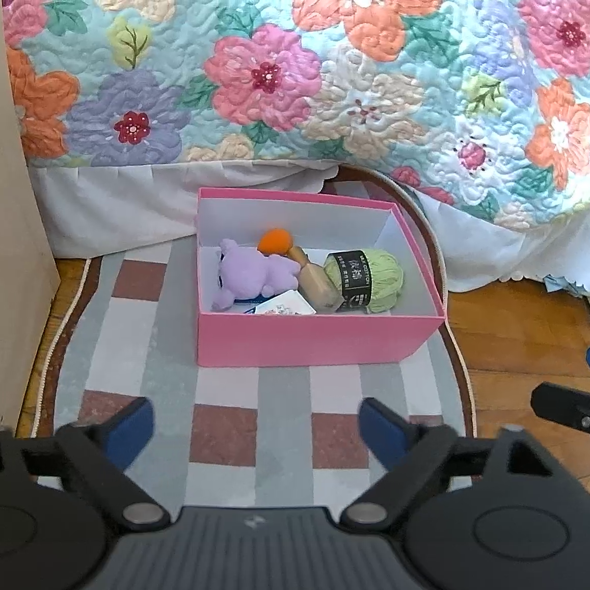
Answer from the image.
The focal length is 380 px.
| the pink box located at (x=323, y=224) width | 30.5 cm |
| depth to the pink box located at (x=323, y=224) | 52.8 cm |
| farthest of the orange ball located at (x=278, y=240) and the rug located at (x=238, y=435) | the orange ball |
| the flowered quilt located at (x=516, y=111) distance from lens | 32.5 cm |
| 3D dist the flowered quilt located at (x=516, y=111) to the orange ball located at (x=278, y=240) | 36.6 cm |
